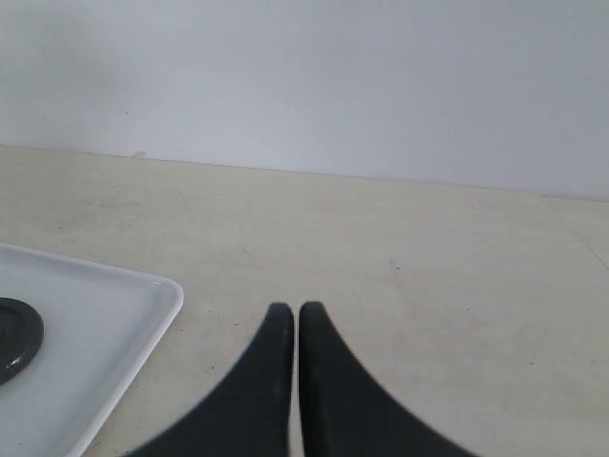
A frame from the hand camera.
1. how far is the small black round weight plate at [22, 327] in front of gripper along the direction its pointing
~7.6in
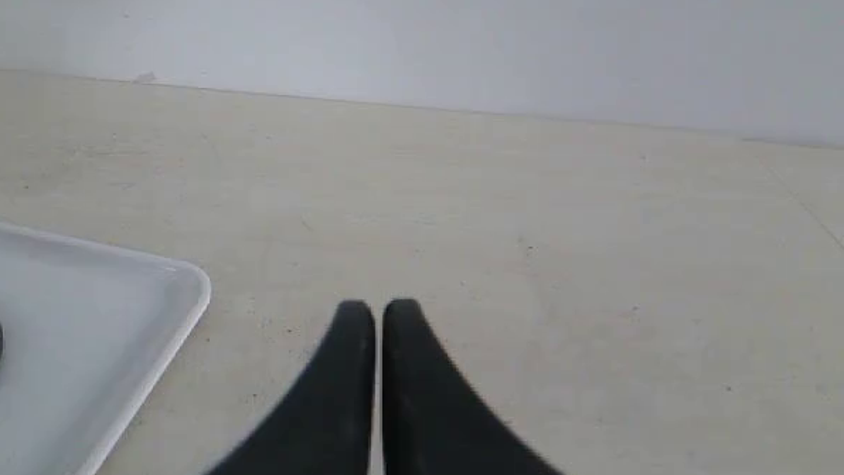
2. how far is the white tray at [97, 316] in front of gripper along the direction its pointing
~9.1in
